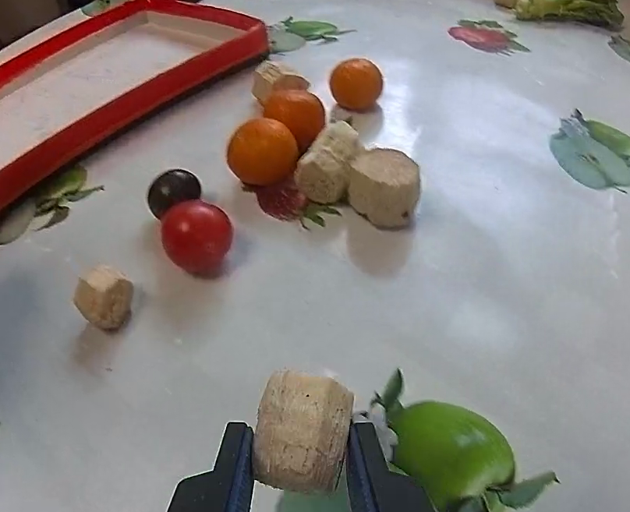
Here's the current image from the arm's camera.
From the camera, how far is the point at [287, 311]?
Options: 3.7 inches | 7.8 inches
7.8 inches

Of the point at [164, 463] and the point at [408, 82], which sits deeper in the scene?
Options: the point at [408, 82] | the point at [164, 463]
the point at [408, 82]

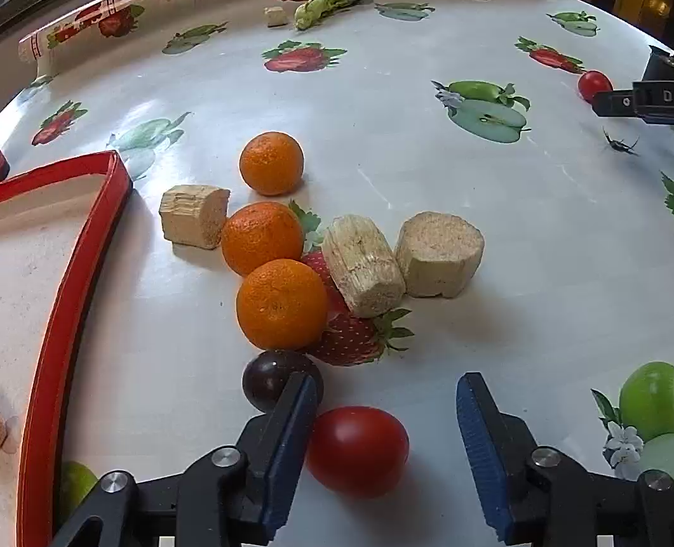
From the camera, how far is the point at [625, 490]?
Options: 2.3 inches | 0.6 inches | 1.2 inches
2.3 inches

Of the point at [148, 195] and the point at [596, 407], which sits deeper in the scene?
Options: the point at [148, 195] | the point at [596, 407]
the point at [148, 195]

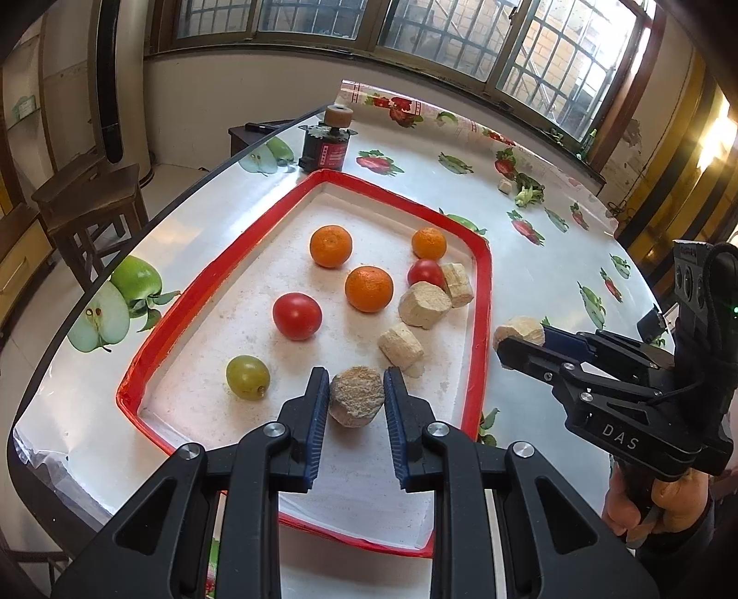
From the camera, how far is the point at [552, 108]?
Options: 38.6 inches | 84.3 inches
38.6 inches

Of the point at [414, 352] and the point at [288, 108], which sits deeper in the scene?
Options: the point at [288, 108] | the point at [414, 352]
the point at [288, 108]

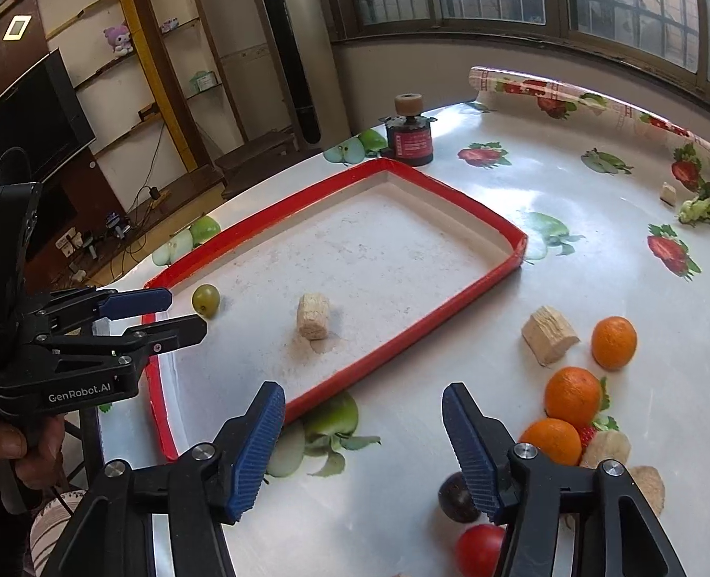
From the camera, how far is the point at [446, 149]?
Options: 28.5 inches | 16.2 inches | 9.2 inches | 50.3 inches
16.2 inches

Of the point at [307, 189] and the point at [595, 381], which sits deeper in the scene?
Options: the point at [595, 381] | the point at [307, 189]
the point at [307, 189]

